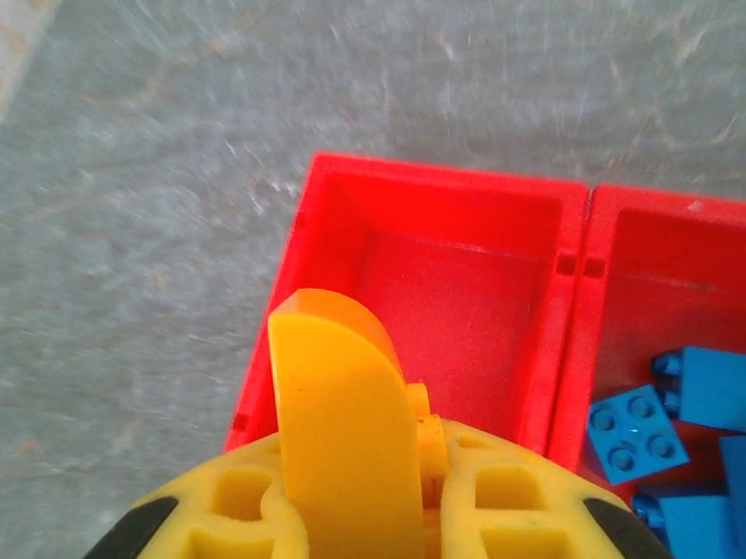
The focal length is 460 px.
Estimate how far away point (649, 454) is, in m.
0.181
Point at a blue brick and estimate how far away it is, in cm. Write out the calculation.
Pixel: (633, 437)
Edges: (594, 448), (670, 422)
Span in pixels = sqrt((670 - 594)^2 + (448 - 422)^2) = 80 px
Physical span ≈ 3.2 cm
Depth = focal length * physical span / span in pixels = 460 * 3.2 / 80 = 18.4 cm
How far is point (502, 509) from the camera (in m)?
0.062
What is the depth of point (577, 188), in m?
0.178
